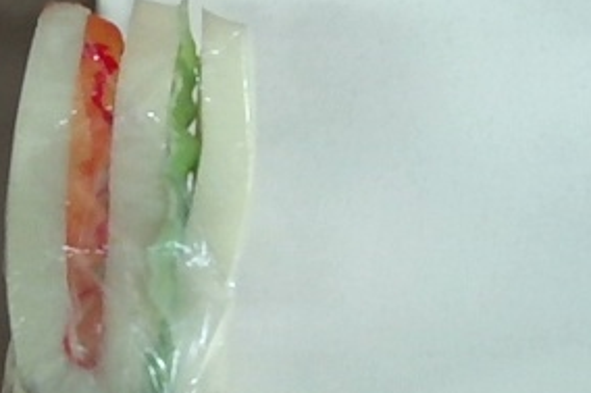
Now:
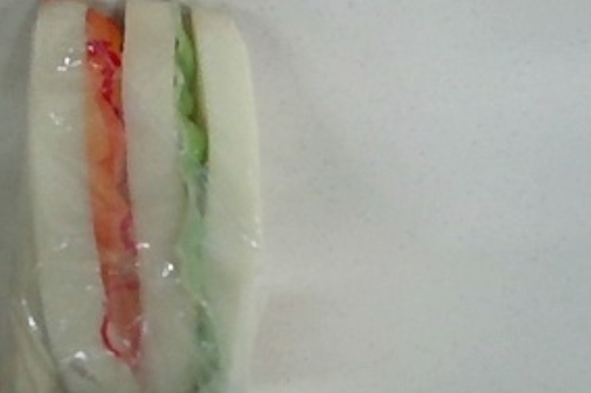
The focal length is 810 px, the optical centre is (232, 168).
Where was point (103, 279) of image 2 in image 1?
moved
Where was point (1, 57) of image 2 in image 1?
hidden
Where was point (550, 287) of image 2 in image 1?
[590, 262]
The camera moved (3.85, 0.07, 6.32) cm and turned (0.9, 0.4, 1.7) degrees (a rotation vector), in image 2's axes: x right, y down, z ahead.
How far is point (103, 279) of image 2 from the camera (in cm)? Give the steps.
In image 1: it moved, so can't triangulate
Depth: about 15.1 cm
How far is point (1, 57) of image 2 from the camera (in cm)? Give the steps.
In image 1: hidden, so can't triangulate
Depth: about 20.1 cm
